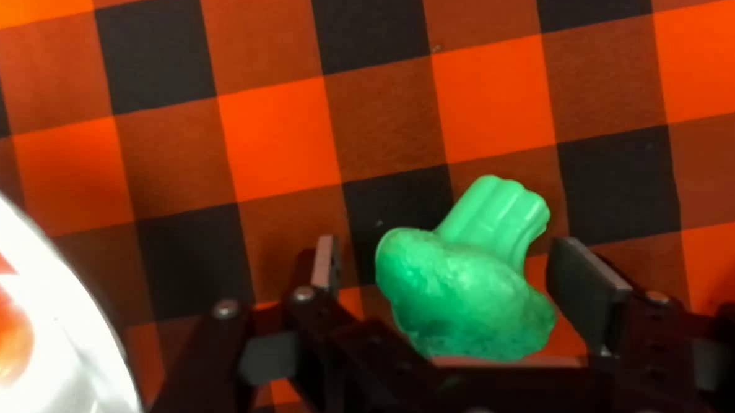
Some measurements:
Seen from the camera, which is farther off, the spot at (243, 216) or the green broccoli at (465, 295)? Answer: the spot at (243, 216)
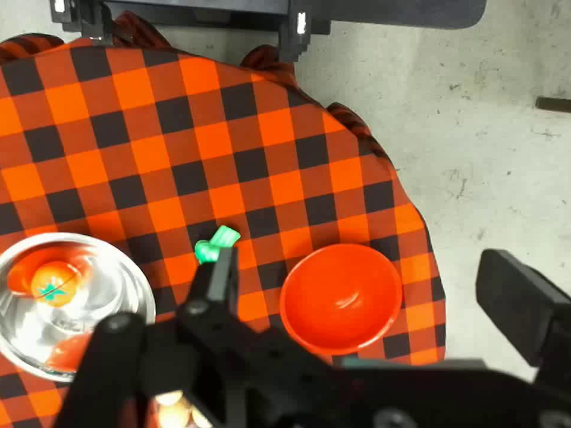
Seen from the camera, which is farther off, the worktop at (136, 154) or the spot at (479, 40)? Answer: the spot at (479, 40)
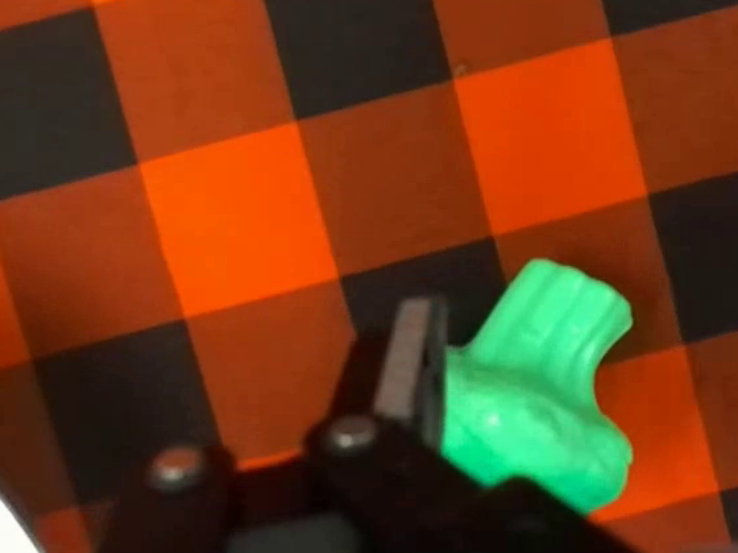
Seen from the camera, which is farther off, the toy broccoli at (540, 395) or the spot at (262, 220)? Answer: the spot at (262, 220)
